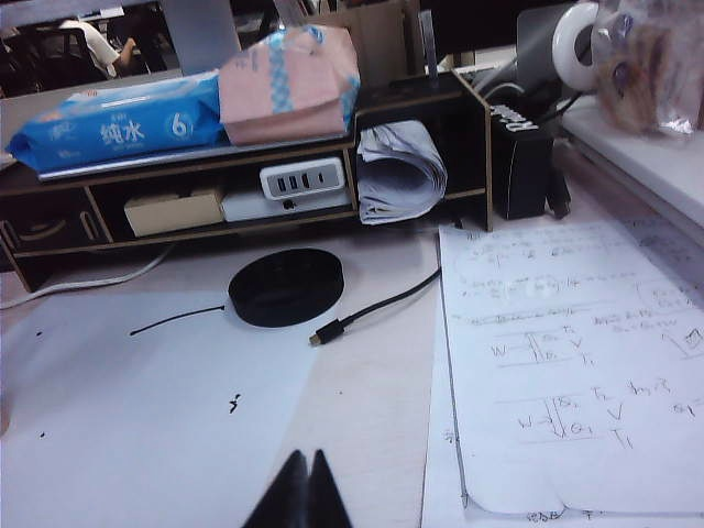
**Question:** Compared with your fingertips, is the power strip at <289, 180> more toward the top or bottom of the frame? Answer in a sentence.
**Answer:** The power strip at <289, 180> is nearer the top of the frame than the fingertips.

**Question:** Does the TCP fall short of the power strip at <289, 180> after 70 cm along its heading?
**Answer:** no

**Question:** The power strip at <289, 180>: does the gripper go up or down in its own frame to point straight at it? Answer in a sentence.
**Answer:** Go down.

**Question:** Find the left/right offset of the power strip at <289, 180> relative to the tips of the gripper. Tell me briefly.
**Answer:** About 6.2 cm to the left.

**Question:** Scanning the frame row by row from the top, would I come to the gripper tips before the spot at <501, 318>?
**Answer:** No.

